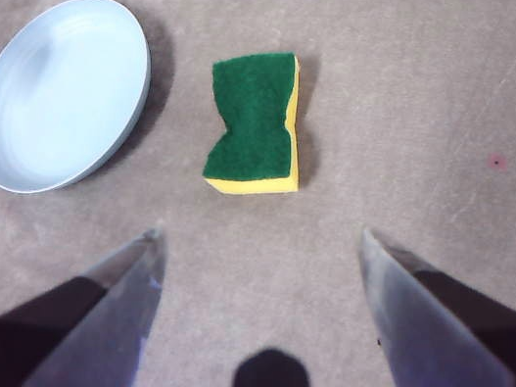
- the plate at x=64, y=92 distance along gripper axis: 307mm
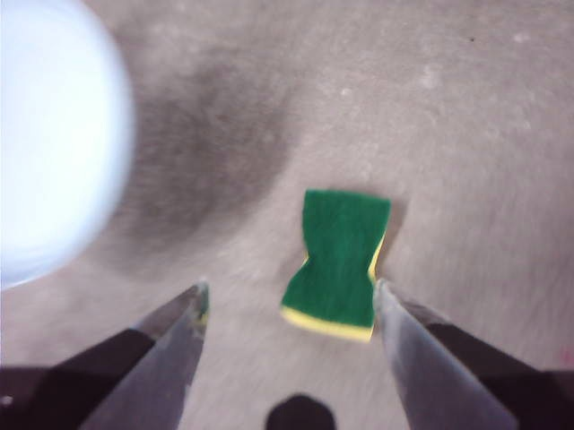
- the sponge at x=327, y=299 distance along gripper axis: 126mm
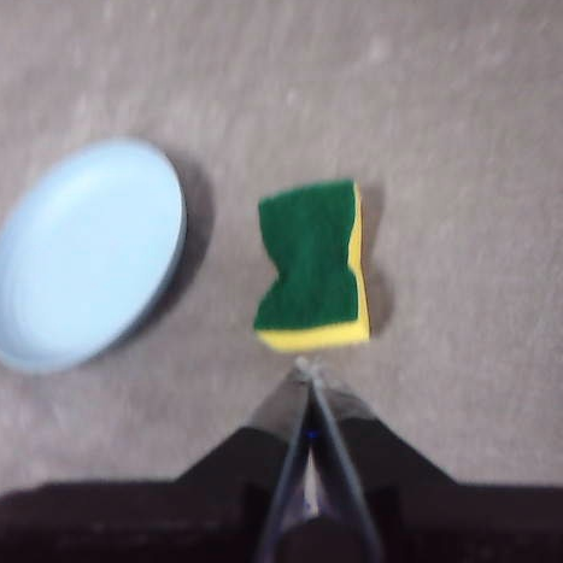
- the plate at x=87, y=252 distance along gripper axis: 309mm
